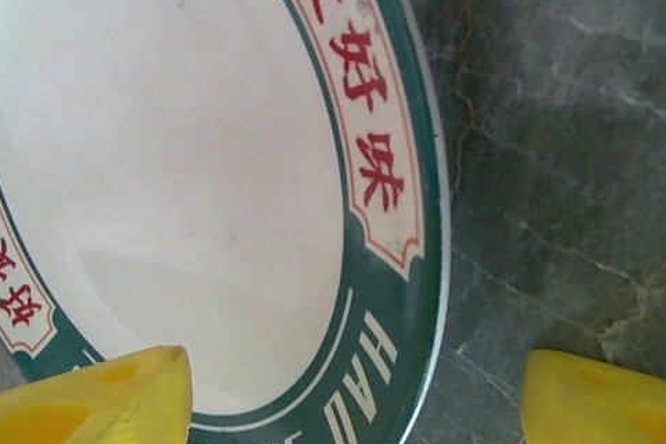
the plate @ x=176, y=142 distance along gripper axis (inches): 1.7
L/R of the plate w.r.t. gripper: left
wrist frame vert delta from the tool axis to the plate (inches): up: 1.0
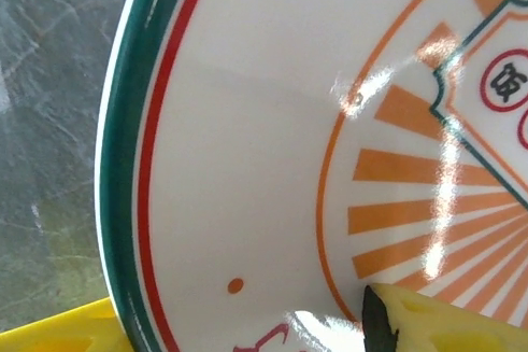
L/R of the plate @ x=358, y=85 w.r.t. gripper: right
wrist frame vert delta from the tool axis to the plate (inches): up: 2.0
